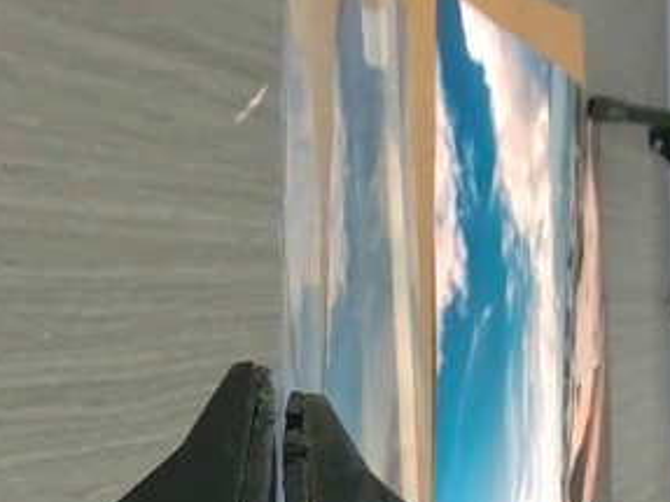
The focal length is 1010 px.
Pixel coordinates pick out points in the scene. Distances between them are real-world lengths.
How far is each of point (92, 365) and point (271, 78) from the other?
0.139 meters

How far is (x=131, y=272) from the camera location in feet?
0.999

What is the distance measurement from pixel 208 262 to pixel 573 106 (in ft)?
1.290

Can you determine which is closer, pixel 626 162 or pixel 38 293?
pixel 38 293

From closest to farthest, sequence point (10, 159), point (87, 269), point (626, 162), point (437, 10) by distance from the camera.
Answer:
point (10, 159), point (87, 269), point (437, 10), point (626, 162)

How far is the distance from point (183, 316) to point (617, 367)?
0.528 meters

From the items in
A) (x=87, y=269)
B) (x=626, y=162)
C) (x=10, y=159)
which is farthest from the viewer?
(x=626, y=162)

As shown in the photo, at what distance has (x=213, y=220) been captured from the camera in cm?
34.1

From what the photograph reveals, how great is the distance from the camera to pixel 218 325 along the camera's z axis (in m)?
0.340

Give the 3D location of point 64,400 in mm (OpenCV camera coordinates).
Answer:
(-76, 42, 278)

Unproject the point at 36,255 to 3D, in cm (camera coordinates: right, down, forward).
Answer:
(-8.1, 0.1, 27.1)

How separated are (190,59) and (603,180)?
492 mm

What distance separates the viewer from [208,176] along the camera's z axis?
339 millimetres

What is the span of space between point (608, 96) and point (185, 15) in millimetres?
449

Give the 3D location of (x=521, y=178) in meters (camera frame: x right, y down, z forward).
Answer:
(0.107, -0.041, 0.587)

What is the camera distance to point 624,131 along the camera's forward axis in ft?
2.694

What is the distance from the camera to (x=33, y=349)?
269 millimetres

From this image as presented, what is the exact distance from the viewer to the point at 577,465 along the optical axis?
661 millimetres

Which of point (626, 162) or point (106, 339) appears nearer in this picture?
point (106, 339)

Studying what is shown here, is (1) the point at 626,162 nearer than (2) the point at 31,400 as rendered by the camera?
No

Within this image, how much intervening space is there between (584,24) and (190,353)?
50.4cm

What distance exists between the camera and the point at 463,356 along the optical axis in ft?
1.672

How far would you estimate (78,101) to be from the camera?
0.288 meters
